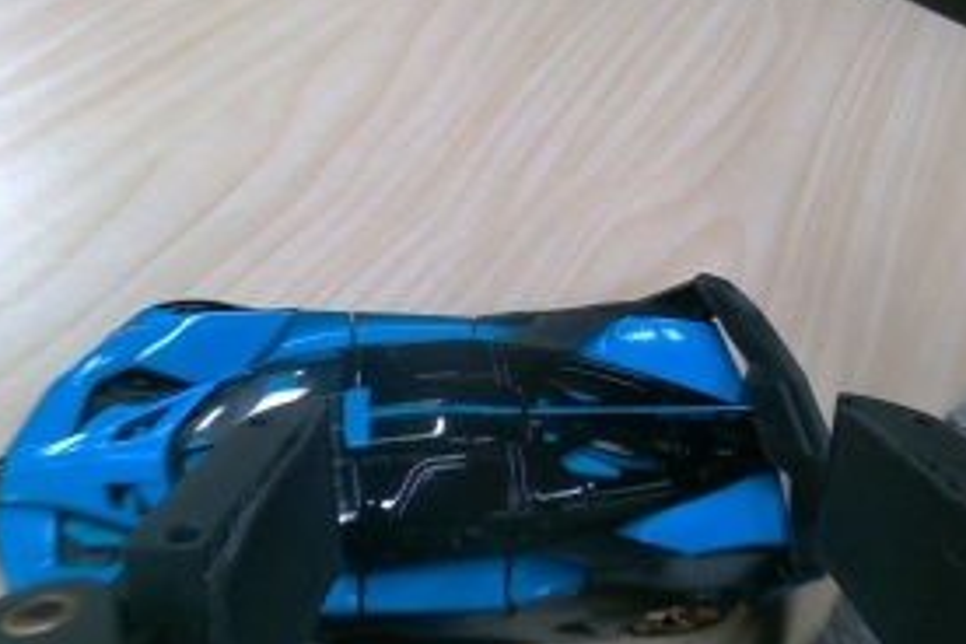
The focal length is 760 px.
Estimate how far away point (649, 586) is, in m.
0.132
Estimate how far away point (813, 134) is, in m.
0.262
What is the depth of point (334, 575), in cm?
11.4
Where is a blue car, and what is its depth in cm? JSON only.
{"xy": [565, 477], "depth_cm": 13.4}
